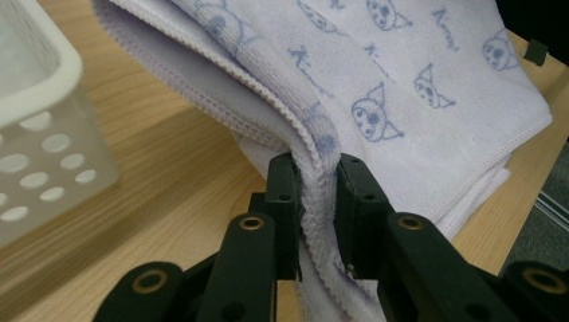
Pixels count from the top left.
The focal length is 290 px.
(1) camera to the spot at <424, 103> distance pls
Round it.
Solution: Approx. 16cm.
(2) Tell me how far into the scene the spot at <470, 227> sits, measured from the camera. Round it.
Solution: Approx. 19cm.
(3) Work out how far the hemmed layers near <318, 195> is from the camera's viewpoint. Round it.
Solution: Approx. 9cm.
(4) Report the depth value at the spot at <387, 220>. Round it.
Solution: Approx. 7cm.
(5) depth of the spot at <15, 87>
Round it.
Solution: Approx. 18cm.
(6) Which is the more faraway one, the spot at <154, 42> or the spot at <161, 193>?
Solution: The spot at <161, 193>.
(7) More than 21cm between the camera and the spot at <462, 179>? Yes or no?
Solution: No.
